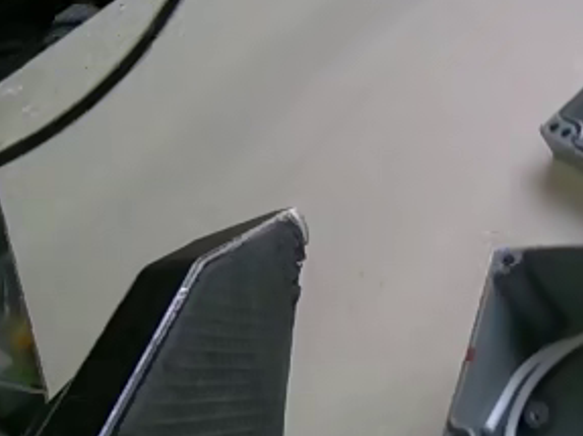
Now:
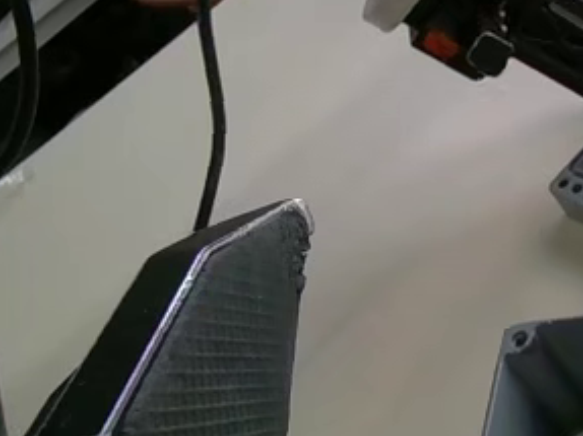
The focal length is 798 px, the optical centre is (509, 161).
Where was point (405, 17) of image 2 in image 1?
moved
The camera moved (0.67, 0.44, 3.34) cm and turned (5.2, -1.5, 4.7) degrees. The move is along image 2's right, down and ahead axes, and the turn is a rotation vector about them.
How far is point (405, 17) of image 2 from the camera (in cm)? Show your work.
Same point in image 1: it moved, so can't triangulate
Depth ≈ 27.7 cm
